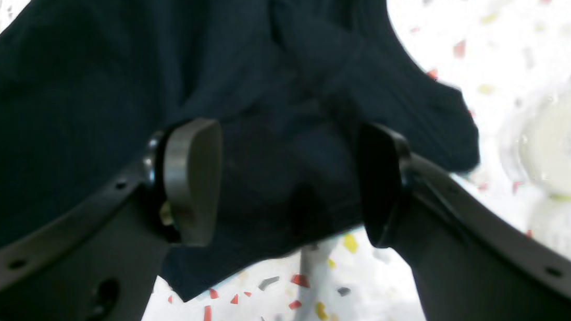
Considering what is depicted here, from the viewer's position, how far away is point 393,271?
0.191 meters

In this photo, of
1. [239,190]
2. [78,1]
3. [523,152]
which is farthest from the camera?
[78,1]

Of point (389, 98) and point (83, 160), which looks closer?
point (389, 98)

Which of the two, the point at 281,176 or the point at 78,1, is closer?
the point at 281,176

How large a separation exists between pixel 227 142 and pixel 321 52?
0.336 feet

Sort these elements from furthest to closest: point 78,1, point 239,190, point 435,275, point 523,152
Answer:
point 78,1, point 239,190, point 523,152, point 435,275

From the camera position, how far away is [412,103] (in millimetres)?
200

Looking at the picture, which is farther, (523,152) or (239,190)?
(239,190)

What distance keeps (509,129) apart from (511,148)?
0.012 m

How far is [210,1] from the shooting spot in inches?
9.90

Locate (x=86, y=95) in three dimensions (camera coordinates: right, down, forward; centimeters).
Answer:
(-19.7, -6.4, 28.4)

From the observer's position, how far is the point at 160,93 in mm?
260

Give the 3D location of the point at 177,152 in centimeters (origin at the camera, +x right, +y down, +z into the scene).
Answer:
(-3.1, -0.2, 8.4)

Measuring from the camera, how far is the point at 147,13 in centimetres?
26.7

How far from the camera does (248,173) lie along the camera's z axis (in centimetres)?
22.9

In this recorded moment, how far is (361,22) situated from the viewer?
0.708ft

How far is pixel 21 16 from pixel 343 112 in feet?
1.183

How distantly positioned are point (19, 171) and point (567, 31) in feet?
1.571

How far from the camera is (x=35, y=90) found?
296mm

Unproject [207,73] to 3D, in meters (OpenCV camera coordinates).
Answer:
(-0.067, -0.075, 0.249)

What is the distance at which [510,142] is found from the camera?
181 mm

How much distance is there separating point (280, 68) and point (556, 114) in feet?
0.611

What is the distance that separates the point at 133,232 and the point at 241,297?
0.561 feet
